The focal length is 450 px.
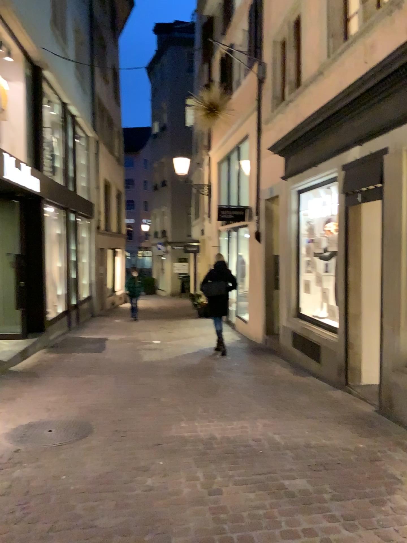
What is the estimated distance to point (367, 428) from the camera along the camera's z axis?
12.7ft

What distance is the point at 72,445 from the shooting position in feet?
11.8

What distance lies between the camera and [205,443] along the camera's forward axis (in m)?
3.62

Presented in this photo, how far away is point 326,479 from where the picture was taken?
9.67ft

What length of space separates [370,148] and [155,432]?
3315mm

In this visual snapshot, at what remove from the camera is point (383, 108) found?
4.15 metres

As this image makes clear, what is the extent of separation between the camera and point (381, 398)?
13.7 ft

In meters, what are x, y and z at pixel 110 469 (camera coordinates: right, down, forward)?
(-0.65, 1.43, 3.18)

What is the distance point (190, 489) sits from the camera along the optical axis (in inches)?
113

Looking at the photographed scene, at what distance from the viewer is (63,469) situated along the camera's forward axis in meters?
3.17

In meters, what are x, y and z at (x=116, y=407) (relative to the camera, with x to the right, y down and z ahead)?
(-0.87, 1.44, 4.57)

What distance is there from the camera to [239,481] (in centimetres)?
296

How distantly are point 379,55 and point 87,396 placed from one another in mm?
4444

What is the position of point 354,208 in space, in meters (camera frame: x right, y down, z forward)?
(1.57, -0.60, 4.69)

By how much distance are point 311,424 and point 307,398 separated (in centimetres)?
75
